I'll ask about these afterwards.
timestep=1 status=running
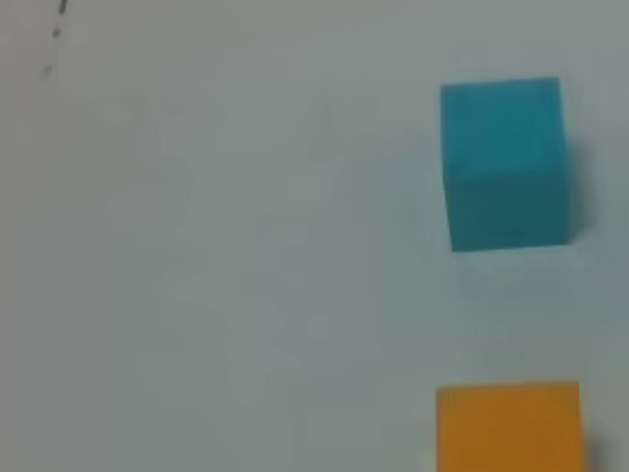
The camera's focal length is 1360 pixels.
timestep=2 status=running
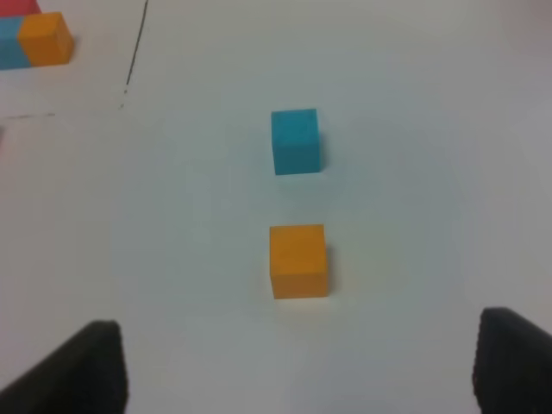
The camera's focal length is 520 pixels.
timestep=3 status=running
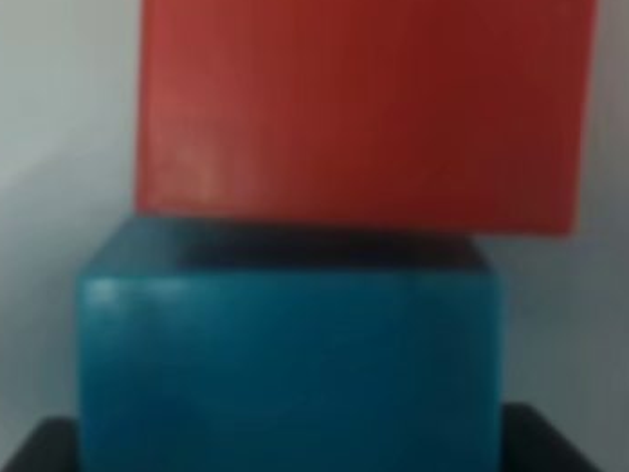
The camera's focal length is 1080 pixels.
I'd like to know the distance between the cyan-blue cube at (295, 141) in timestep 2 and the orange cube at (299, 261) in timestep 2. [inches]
4.6
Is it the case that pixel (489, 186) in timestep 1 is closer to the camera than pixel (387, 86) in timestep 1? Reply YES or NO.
YES
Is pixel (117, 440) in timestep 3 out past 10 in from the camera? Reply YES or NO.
NO
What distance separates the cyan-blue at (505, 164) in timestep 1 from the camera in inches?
17.0
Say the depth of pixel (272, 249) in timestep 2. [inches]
14.6
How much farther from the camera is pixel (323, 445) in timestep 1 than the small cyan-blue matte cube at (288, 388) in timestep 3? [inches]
12.1
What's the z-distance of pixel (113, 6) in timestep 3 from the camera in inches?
5.2
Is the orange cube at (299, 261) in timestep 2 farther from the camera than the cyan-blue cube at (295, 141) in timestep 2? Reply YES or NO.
NO
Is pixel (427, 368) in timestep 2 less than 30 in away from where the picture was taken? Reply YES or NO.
YES
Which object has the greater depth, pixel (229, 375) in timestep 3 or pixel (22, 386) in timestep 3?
pixel (22, 386) in timestep 3
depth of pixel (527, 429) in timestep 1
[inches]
14.4
